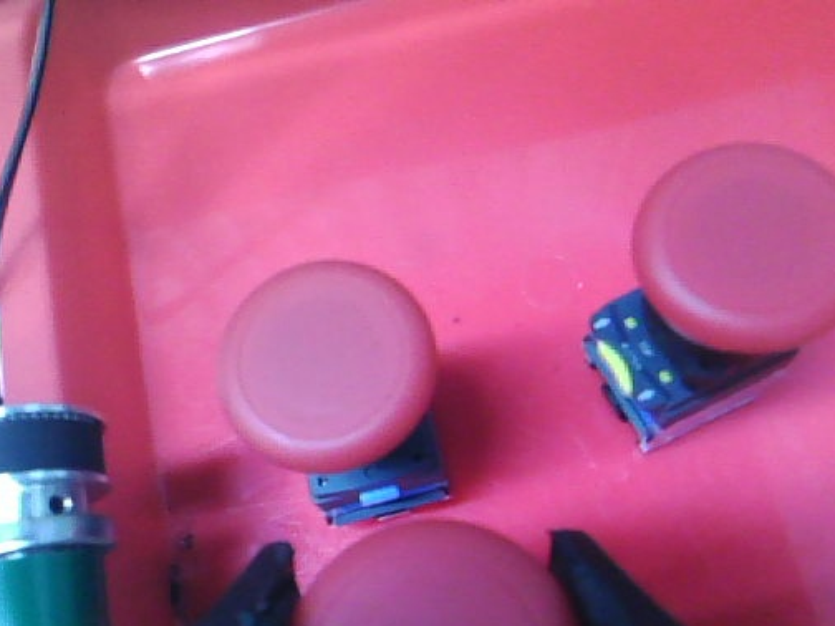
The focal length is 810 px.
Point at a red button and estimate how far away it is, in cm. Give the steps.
Location: (751, 235)
Endpoints: (751, 144), (751, 351)
Apparent size = 351 - 144 = 207 px
Actual size ≈ 3.8 cm
Depth = focal length * actual size / apparent size = 810 * 3.8 / 207 = 14.9 cm
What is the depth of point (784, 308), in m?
0.136
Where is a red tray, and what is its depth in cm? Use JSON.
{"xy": [473, 148], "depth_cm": 23.8}
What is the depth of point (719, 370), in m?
0.168
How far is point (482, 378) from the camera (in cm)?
21.5
